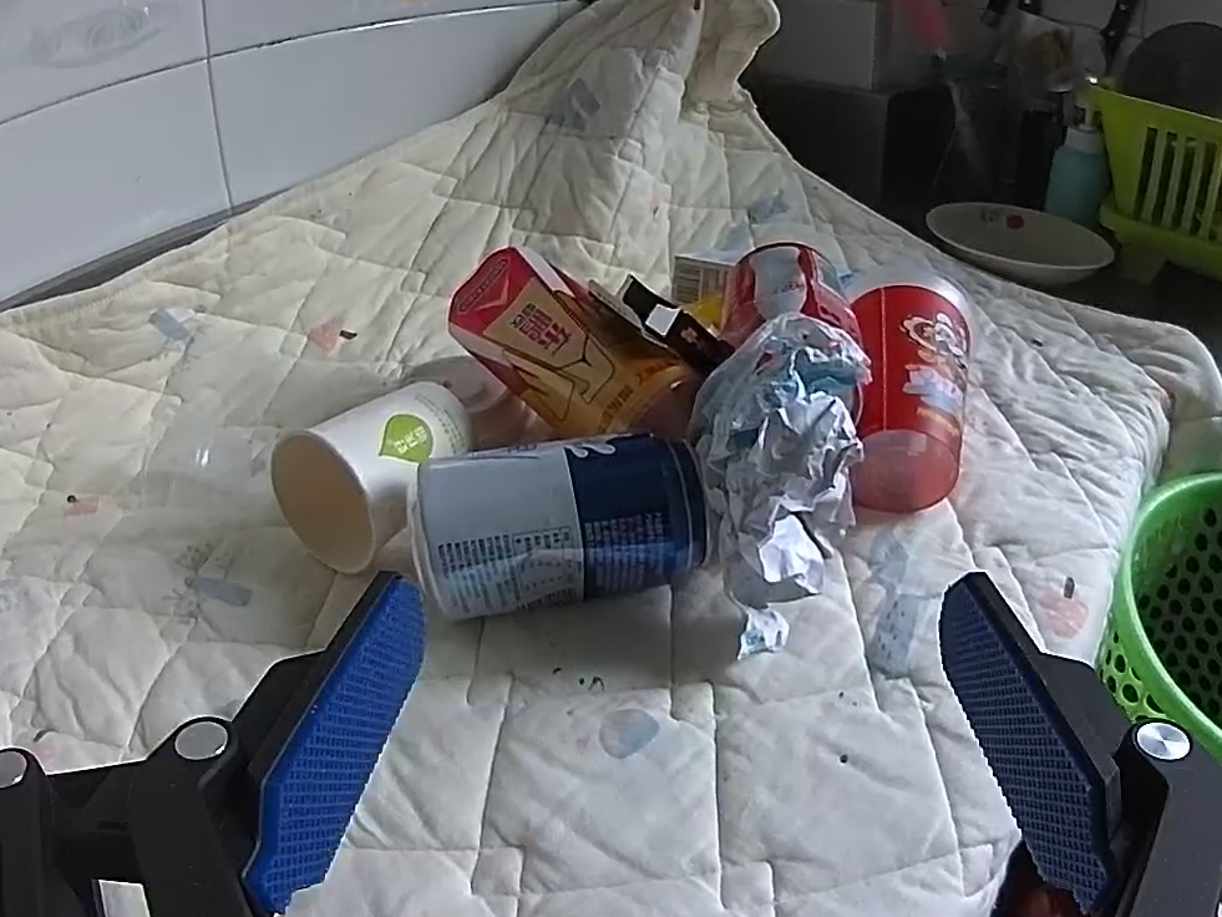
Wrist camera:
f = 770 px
Give an estimate of the overall length of the blue-and-white can seen at (535,526).
~11.1 cm
How far away does the blue-and-white can seen at (535,526) sit from the point where this was shot?
~27.3 cm
Which would the camera see as farther away: the white paper cup seen at (340,475) or the quilted white cloth seen at (652,908)?
the white paper cup
